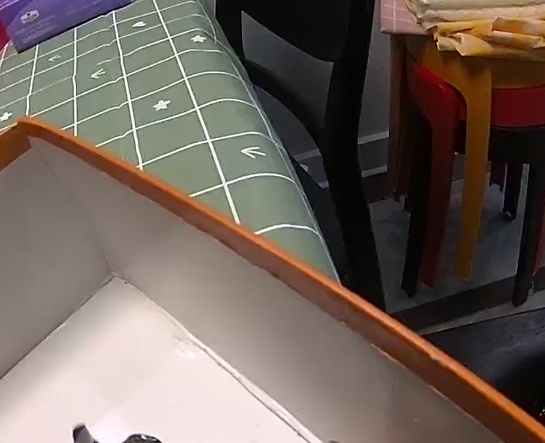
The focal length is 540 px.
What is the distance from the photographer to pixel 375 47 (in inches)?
43.11

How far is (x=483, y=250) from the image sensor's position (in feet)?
3.800

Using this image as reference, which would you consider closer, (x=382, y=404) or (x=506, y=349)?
(x=382, y=404)

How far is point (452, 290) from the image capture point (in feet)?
3.623

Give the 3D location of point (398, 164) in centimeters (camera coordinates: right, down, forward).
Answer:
(25.1, -11.8, 105.4)

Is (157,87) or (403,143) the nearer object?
(157,87)

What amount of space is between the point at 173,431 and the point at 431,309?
93.8cm

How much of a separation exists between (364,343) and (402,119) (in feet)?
2.902

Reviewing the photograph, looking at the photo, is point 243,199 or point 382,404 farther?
point 243,199

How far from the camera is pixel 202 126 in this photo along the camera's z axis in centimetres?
38.2

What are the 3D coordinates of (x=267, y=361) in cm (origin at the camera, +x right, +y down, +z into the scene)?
(-0.1, 5.0, 19.0)

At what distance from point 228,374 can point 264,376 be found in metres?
0.035

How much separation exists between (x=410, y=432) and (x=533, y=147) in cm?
81.8

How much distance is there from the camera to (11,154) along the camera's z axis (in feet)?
0.707

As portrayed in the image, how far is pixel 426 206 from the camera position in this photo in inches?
37.54

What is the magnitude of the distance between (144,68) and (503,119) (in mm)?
564

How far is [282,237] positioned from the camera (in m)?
0.294

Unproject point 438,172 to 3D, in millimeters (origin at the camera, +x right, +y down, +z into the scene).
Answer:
(282, -91, 891)

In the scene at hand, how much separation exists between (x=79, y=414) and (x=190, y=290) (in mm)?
93

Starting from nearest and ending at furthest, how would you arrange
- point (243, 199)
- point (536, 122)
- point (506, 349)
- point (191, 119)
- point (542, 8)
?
point (243, 199), point (191, 119), point (506, 349), point (542, 8), point (536, 122)

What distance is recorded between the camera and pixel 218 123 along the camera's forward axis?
0.380m

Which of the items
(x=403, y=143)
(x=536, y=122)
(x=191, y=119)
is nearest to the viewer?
(x=191, y=119)

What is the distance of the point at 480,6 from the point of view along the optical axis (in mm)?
693
